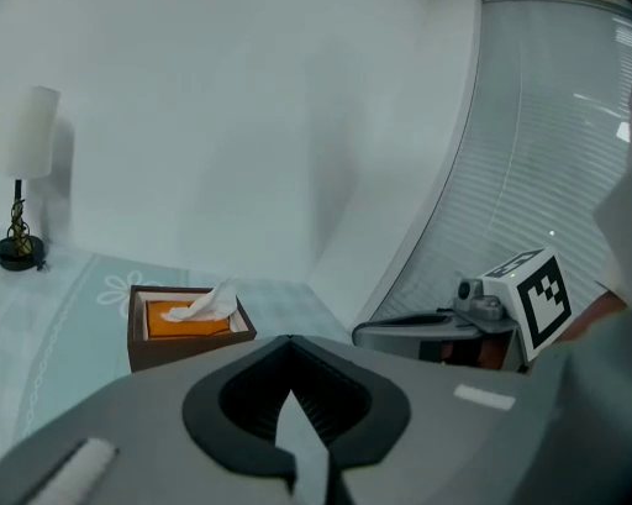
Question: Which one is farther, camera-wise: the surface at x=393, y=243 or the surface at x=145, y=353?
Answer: surface at x=393, y=243

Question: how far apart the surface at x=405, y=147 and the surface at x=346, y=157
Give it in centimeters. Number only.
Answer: 21.0

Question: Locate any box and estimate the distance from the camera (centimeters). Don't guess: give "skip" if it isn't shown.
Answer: x=188, y=327, 23.4 centimeters

